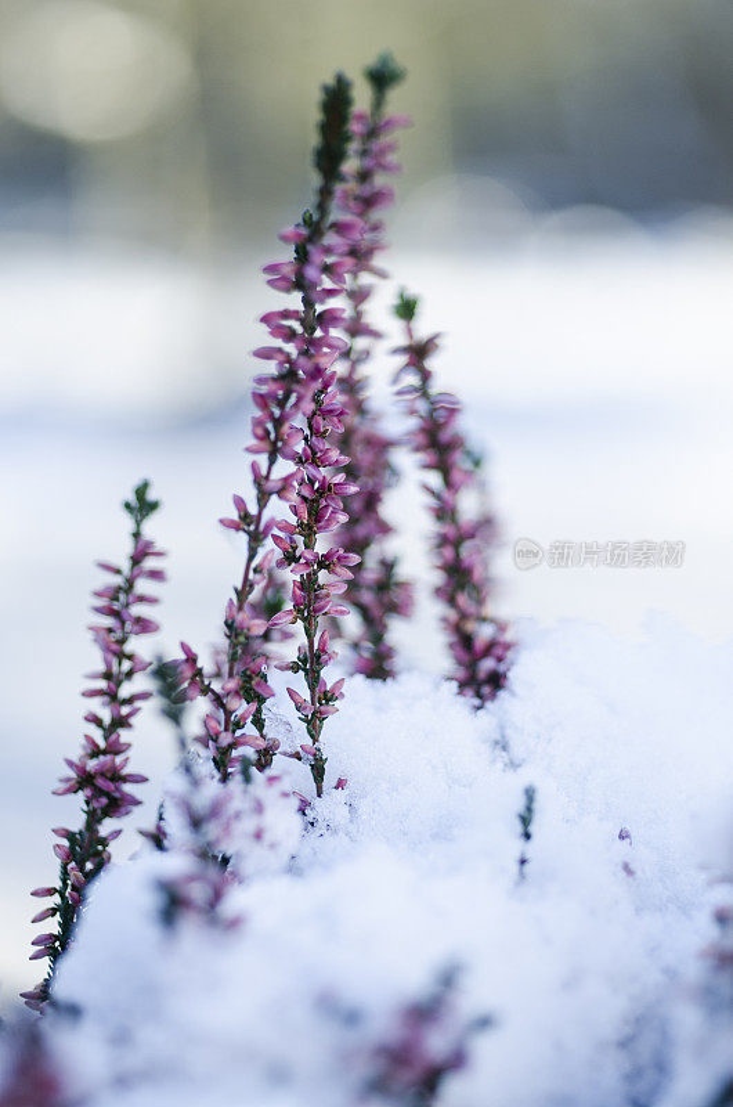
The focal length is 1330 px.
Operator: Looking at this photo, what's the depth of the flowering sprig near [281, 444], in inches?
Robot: 8.9 in
